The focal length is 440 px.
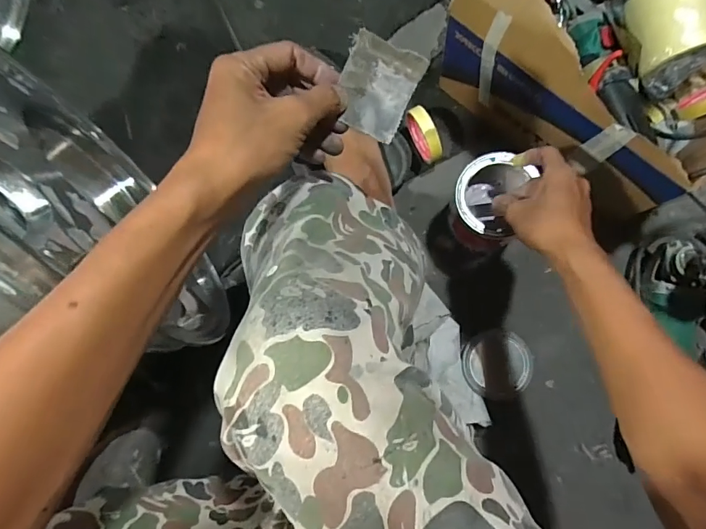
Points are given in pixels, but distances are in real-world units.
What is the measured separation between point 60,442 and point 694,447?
37.0 cm

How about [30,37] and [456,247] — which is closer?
[456,247]

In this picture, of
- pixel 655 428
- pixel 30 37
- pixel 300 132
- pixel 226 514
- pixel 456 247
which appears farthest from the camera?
pixel 30 37

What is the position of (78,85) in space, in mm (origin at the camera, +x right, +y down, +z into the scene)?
(-459, -300, 749)

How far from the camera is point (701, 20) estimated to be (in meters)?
0.525

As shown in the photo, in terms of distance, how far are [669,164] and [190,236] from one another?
47.5 centimetres

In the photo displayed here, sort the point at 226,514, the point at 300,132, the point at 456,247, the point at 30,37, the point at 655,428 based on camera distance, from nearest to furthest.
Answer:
the point at 300,132, the point at 655,428, the point at 226,514, the point at 456,247, the point at 30,37

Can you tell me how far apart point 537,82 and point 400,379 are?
42.2cm

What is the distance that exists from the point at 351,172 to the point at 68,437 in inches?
17.77

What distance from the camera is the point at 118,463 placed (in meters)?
0.685

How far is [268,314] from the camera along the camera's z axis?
8.73 inches

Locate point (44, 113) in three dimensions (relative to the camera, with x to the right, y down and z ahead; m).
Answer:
(-0.334, -0.164, 0.485)

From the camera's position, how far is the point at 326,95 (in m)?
0.286

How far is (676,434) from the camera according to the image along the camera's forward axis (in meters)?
0.298

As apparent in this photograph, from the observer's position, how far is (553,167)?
1.484 ft

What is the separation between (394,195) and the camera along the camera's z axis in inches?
26.39

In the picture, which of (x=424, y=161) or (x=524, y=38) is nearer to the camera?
(x=524, y=38)

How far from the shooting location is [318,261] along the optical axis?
0.866 ft

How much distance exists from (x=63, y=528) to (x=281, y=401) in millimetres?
273

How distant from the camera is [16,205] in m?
0.351

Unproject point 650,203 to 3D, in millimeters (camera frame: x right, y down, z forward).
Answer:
(360, -74, 531)

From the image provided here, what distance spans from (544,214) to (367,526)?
1.049 ft

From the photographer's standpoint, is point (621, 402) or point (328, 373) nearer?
point (328, 373)
